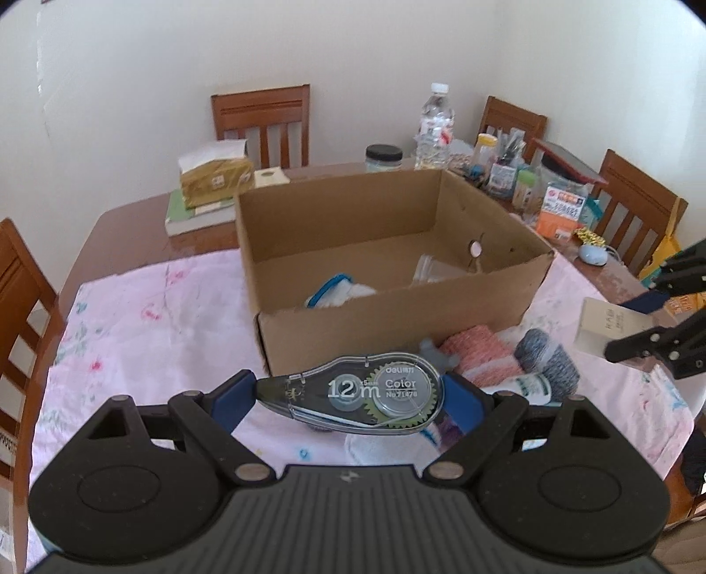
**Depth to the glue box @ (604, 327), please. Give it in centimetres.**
19.1 cm

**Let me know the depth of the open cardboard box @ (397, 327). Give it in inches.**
10.1 in

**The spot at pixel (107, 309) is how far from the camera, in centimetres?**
34.1 cm

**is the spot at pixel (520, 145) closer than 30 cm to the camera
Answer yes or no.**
No

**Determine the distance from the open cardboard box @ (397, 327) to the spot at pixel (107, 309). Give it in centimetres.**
36.1 cm

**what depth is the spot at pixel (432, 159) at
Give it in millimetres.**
568 mm

